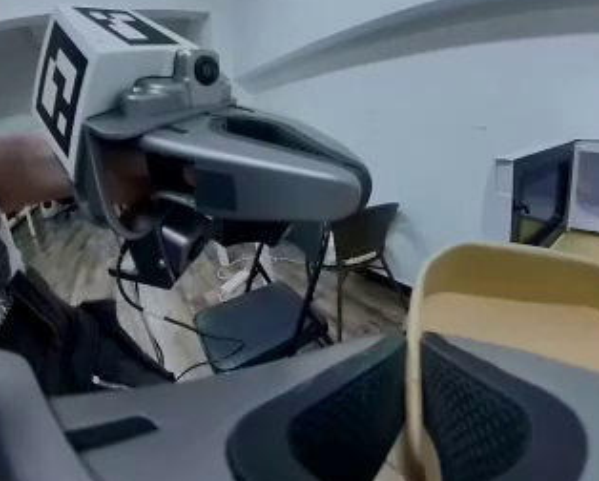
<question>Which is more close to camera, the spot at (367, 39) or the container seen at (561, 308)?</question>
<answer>Looks like the container seen at (561, 308).</answer>
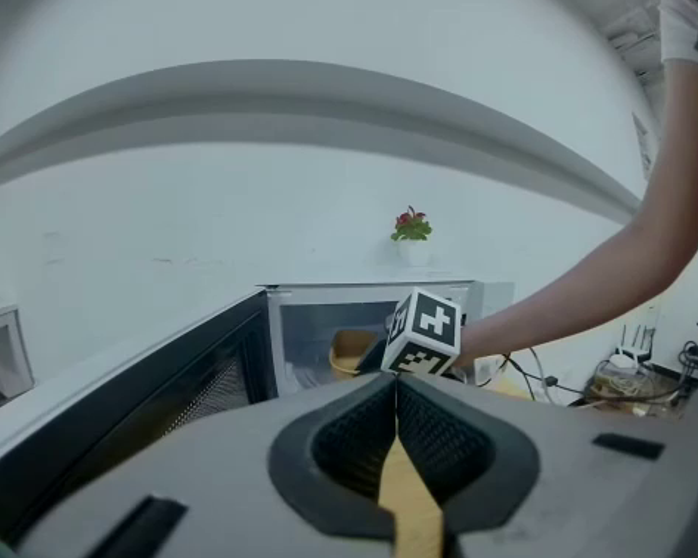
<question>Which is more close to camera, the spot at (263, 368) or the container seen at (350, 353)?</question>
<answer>Looks like the spot at (263, 368).</answer>
